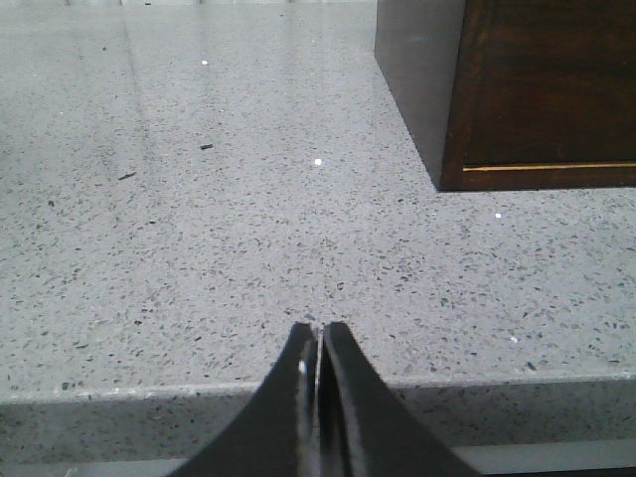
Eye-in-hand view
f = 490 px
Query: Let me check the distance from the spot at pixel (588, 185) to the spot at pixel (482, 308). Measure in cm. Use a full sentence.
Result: The Euclidean distance from the spot at pixel (588, 185) to the spot at pixel (482, 308) measures 11.6 centimeters.
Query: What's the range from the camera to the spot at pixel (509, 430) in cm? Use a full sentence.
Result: The z-distance from the camera to the spot at pixel (509, 430) is 17.3 centimeters.
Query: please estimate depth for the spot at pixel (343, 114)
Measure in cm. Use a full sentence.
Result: The picture puts the spot at pixel (343, 114) at a depth of 35.6 centimeters.
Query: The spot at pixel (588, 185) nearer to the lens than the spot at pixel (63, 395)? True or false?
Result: false
